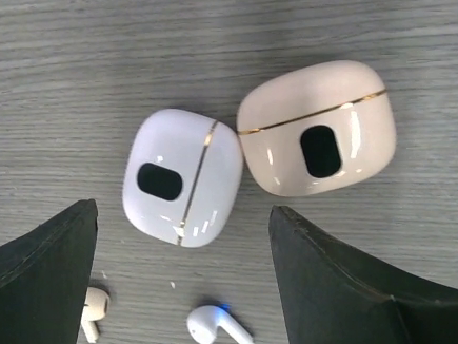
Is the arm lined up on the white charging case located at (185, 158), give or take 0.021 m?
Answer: yep
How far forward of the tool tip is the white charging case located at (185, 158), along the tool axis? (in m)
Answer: about 0.02 m
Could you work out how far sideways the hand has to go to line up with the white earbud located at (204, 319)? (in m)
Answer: 0.01 m to the right
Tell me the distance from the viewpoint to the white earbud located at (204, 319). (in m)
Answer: about 0.18 m
